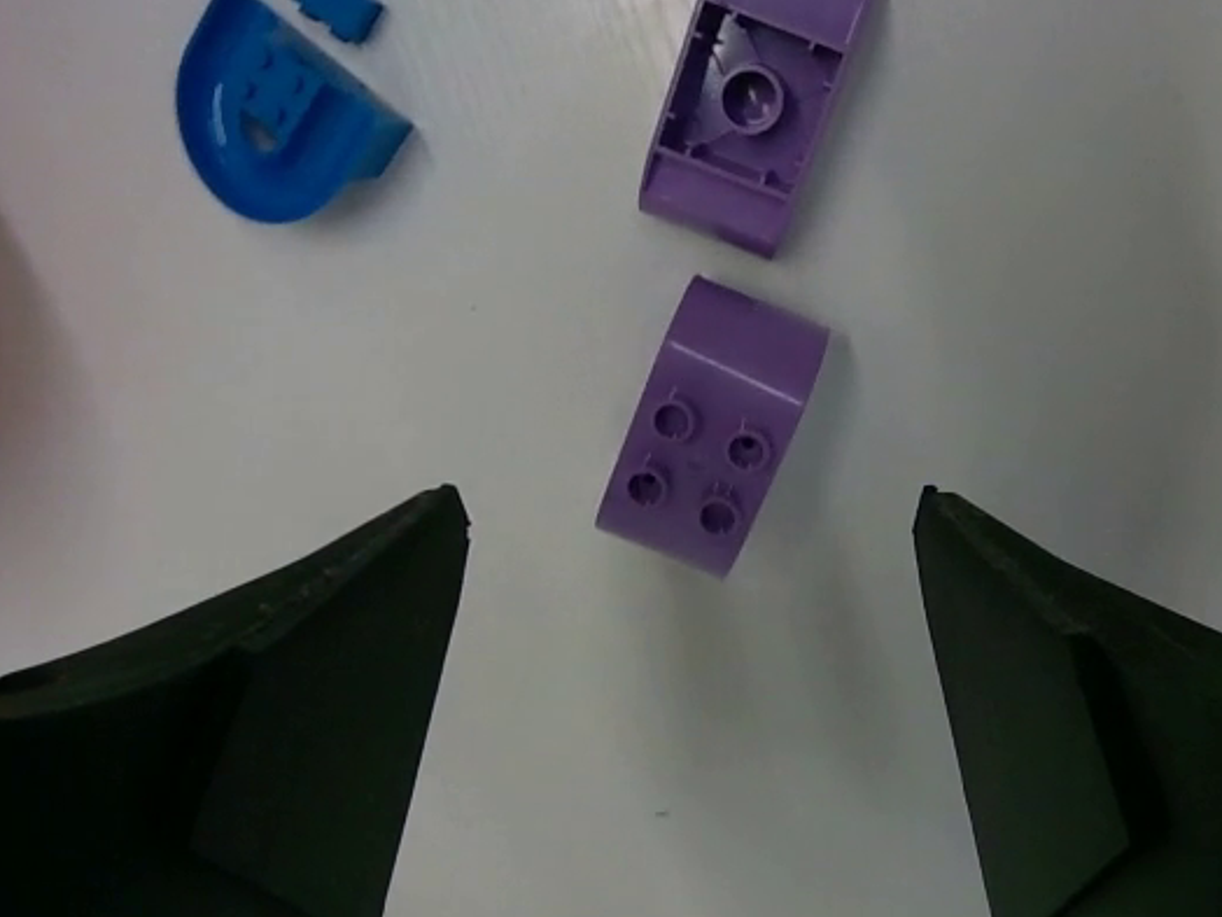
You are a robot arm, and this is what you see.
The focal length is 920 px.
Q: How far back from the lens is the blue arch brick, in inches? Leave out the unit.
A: 7.7
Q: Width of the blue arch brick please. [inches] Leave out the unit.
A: 1.9
